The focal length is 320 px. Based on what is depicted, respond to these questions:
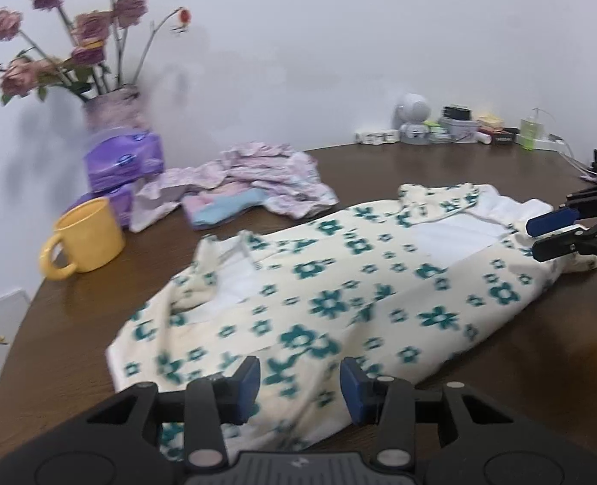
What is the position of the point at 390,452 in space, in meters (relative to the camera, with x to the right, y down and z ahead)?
(0.020, 0.044, 0.056)

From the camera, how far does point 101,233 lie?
38.7 centimetres

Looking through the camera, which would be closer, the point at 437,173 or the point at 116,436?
the point at 116,436

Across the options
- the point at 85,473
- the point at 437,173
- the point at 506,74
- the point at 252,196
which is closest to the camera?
the point at 85,473

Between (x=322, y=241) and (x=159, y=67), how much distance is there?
561 millimetres

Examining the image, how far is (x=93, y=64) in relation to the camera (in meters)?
0.41

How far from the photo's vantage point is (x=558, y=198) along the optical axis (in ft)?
1.51

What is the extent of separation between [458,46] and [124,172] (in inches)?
35.61

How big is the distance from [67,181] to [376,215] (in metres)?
0.70

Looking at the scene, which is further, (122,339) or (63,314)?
(63,314)

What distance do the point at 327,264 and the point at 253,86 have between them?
531 millimetres

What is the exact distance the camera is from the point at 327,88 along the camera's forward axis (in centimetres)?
71.3

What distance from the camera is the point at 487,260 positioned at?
27.1cm

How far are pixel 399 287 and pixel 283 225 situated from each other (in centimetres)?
18.7

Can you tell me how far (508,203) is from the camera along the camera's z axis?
0.42 metres

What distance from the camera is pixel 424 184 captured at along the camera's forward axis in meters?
0.51

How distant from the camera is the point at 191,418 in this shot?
6.9 cm

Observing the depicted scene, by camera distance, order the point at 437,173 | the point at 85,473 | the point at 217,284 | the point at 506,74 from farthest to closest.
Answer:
the point at 506,74, the point at 437,173, the point at 217,284, the point at 85,473

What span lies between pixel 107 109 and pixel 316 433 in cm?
61.4

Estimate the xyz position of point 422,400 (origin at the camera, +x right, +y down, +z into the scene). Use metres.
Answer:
(0.039, 0.048, 0.085)

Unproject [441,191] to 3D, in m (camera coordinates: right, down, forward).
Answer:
(0.213, -0.083, 0.448)

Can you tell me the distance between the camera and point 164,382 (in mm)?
195

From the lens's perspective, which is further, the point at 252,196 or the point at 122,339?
the point at 252,196
